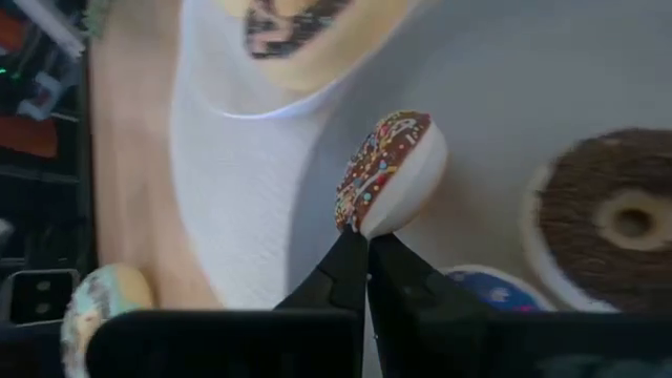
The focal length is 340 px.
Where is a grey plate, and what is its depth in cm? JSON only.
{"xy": [532, 74], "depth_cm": 11.5}
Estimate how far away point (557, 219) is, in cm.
8.8
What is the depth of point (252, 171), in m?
0.194
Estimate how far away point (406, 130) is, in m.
0.100
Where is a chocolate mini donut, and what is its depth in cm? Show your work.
Position in the image: (395, 169)
Edges: (352, 226), (433, 123)
Size in pixels = sqrt((433 - 352)^2 + (226 - 123)^2) = 131 px
Actual size ≈ 3.8 cm
Distance from the camera = focal length * actual size / size in pixels = 340 * 3.8 / 131 = 9.9 cm
